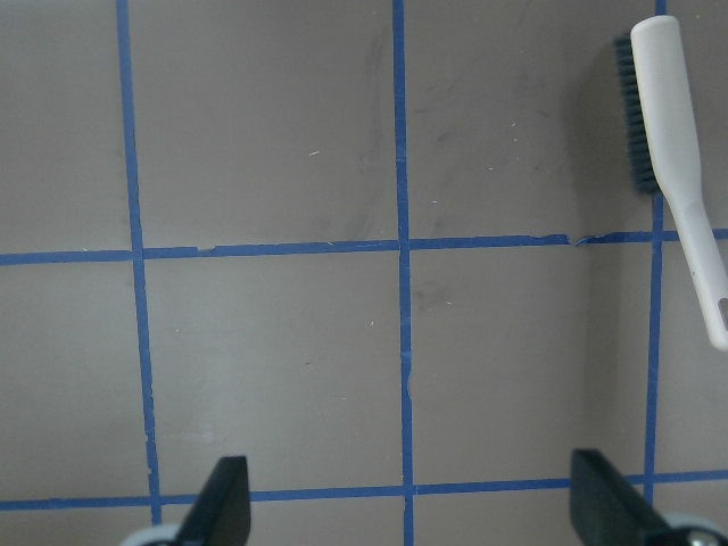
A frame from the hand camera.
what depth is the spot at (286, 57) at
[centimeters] about 46 centimeters
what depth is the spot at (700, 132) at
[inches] about 19 inches
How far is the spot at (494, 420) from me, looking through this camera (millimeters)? about 506 millimeters
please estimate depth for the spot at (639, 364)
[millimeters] about 503 millimeters
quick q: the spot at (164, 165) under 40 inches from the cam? yes
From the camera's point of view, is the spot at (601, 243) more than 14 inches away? yes
